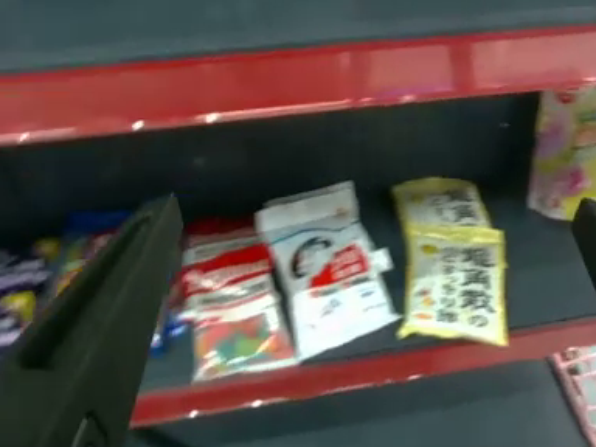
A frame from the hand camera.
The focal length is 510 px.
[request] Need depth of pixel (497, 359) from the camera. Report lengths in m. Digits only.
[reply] 0.634
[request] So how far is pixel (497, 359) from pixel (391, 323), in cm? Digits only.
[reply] 14.7
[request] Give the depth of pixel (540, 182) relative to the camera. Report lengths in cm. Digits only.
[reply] 73.8
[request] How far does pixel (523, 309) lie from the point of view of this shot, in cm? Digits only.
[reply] 64.3
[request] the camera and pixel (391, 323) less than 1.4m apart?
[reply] yes
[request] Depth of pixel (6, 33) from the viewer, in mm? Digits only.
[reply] 361
